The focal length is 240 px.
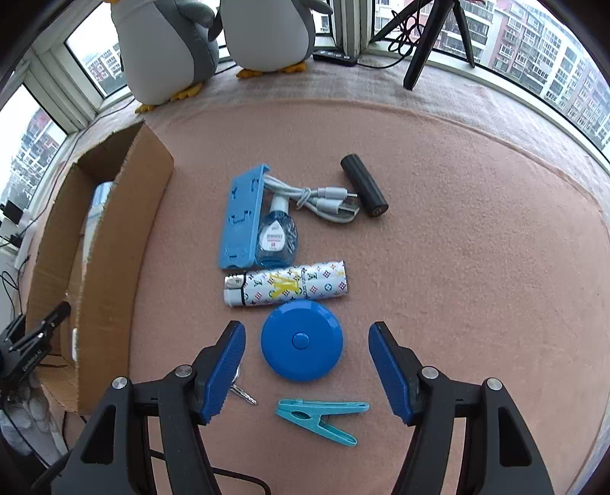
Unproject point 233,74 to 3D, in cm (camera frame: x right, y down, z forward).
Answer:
(-11.8, -30.7, 27.3)

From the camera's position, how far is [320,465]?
0.117m

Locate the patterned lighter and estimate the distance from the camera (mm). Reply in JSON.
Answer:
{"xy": [285, 284], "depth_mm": 147}

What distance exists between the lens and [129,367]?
0.489 ft

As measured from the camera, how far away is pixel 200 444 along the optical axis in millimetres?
46

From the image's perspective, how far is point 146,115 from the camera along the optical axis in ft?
0.898

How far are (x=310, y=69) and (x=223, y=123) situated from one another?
155 millimetres

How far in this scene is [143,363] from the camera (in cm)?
15.0

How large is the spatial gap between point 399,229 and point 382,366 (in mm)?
105

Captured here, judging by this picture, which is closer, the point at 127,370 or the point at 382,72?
the point at 127,370

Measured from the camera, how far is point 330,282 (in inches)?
5.68

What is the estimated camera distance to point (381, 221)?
0.164 metres

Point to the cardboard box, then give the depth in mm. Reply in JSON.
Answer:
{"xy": [114, 244], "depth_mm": 135}

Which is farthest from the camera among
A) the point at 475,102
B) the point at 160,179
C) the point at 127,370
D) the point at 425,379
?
the point at 475,102

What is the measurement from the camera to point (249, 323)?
0.152 m

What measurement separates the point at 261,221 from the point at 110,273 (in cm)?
12.5

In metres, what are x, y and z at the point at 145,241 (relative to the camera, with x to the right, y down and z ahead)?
(-0.145, -0.021, 0.176)

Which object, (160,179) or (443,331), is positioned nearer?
(443,331)

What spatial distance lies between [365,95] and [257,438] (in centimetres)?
34.4
